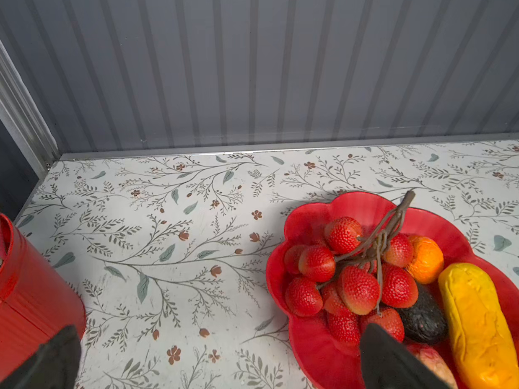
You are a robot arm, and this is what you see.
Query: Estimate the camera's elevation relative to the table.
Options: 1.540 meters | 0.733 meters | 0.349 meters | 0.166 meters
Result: 0.349 meters
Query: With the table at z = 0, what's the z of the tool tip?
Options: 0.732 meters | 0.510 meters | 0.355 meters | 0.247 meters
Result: 0.247 meters
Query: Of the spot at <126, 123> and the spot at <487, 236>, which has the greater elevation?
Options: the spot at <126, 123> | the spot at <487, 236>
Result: the spot at <126, 123>
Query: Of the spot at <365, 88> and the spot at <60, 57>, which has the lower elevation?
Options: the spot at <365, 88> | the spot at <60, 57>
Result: the spot at <365, 88>
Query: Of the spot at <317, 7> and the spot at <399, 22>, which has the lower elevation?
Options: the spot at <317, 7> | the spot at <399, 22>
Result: the spot at <399, 22>
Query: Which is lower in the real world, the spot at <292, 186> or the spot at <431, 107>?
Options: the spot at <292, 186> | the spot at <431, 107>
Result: the spot at <292, 186>
